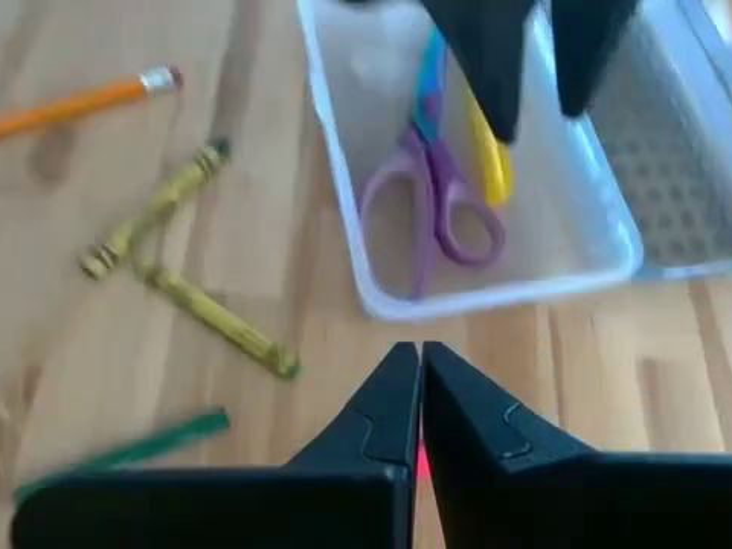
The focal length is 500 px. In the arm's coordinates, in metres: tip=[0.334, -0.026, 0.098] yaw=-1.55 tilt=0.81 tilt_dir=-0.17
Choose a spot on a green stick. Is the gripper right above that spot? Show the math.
Green stick: at (171, 438)
Where the gripper would land: (347, 427)
Offset right in the image: about -0.068 m
Offset up in the image: about -0.007 m
Image right, in the arm's axes = (cos(yaw), sin(yaw)) = (cos(-1.55), sin(-1.55)) = (0.021, -1.000)
Image up, in the arm's axes = (-sin(yaw), cos(yaw)) = (1.000, 0.021)
Move = offset right * image right + offset up * image up = -0.068 * (0.021, -1.000) + (-0.007) * (1.000, 0.021) = (-0.008, 0.068) m
Goal = tip + move = (0.334, -0.026) + (-0.008, 0.068) = (0.326, 0.042) m
Distance to move = sqrt((-0.008)^2 + 0.068^2) = 0.068 m
Lined up (within 0.02 m)? 0.068 >= 0.02, so no
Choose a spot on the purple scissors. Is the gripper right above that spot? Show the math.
Purple scissors: at (427, 77)
Where the gripper would land: (347, 427)
Offset right in the image: about 0.039 m
Offset up in the image: about 0.186 m
Image right, in the arm's axes = (cos(yaw), sin(yaw)) = (cos(-1.55), sin(-1.55)) = (0.021, -1.000)
Image up, in the arm's axes = (-sin(yaw), cos(yaw)) = (1.000, 0.021)
Move = offset right * image right + offset up * image up = 0.039 * (0.021, -1.000) + 0.186 * (1.000, 0.021) = (0.187, -0.035) m
Goal = tip + move = (0.334, -0.026) + (0.187, -0.035) = (0.521, -0.061) m
Distance to move = sqrt(0.187^2 + (-0.035)^2) = 0.190 m
Lined up (within 0.02 m)? 0.190 >= 0.02, so no
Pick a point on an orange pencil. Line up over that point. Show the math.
Orange pencil: at (23, 118)
Where the gripper would land: (347, 427)
Offset right in the image: about -0.152 m
Offset up in the image: about 0.128 m
Image right, in the arm's axes = (cos(yaw), sin(yaw)) = (cos(-1.55), sin(-1.55)) = (0.021, -1.000)
Image up, in the arm's axes = (-sin(yaw), cos(yaw)) = (1.000, 0.021)
Move = offset right * image right + offset up * image up = -0.152 * (0.021, -1.000) + 0.128 * (1.000, 0.021) = (0.125, 0.155) m
Goal = tip + move = (0.334, -0.026) + (0.125, 0.155) = (0.459, 0.129) m
Distance to move = sqrt(0.125^2 + 0.155^2) = 0.199 m
Lined up before the move (within 0.02 m)? 0.199 >= 0.02, so no
